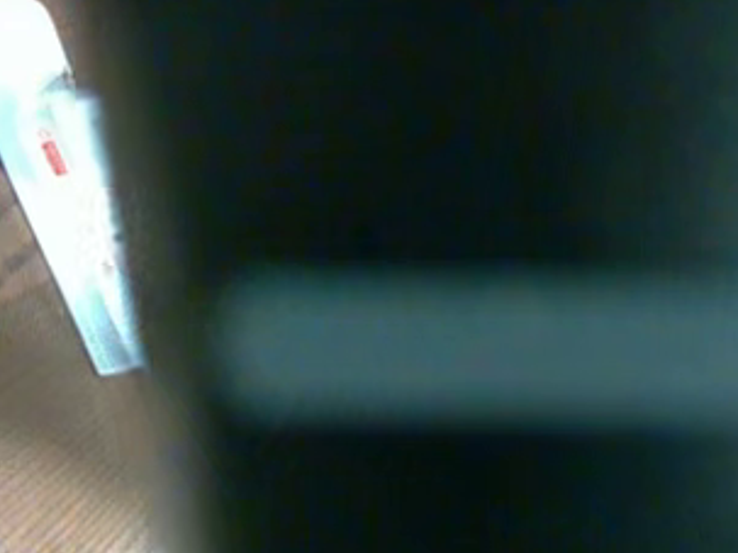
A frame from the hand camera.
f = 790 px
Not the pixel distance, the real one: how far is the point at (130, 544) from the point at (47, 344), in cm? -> 11.9 cm.
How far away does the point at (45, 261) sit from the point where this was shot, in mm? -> 447 mm.
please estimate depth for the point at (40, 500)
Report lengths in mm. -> 401 mm.
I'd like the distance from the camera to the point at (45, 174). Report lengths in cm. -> 41.5 cm.
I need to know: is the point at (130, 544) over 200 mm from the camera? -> Yes.
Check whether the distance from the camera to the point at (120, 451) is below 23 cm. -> No.
